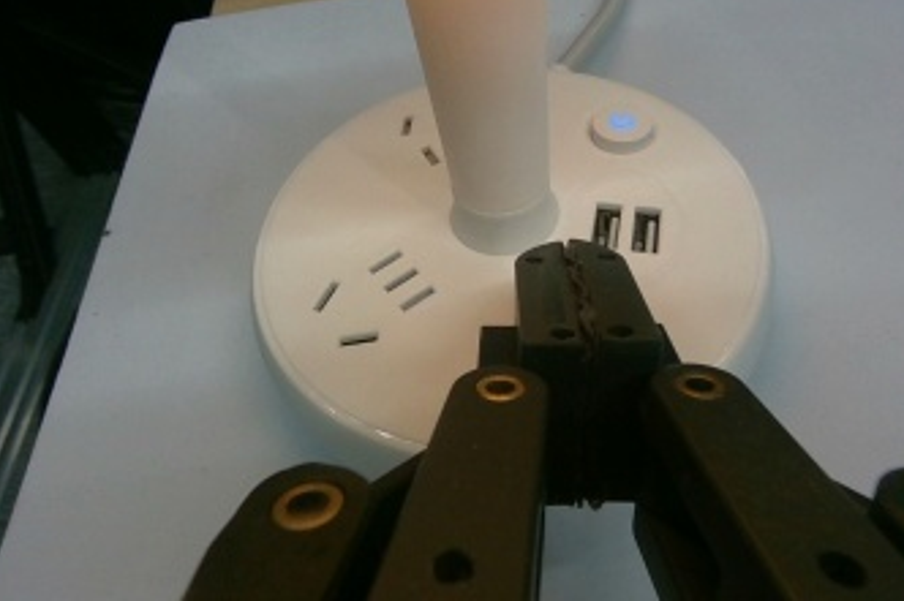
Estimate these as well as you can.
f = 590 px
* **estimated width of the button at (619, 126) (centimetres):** 1.5
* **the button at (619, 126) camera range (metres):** 0.150
